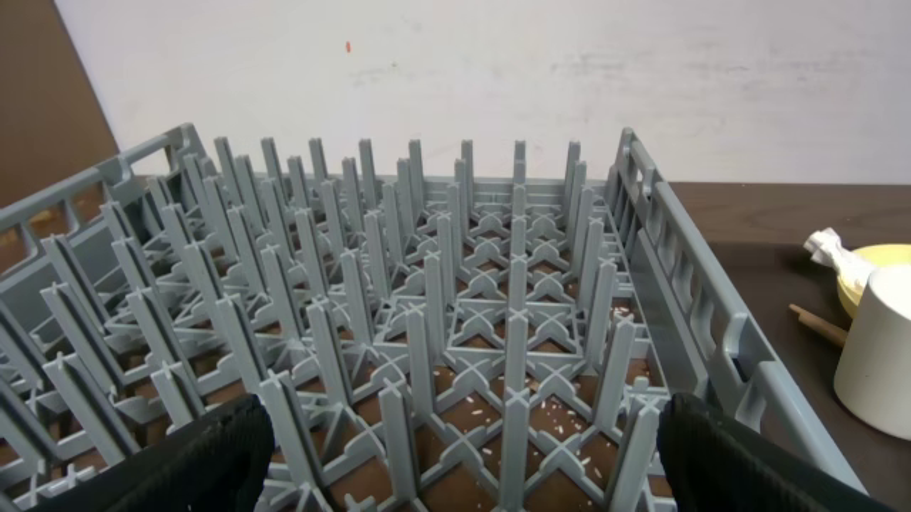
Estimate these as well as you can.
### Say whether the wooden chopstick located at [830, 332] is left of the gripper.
no

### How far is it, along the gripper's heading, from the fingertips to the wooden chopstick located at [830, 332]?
approx. 8.2 inches

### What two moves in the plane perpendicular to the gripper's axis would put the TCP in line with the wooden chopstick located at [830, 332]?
10.8 inches right, 5.0 inches down

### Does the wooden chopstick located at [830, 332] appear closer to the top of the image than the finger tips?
yes

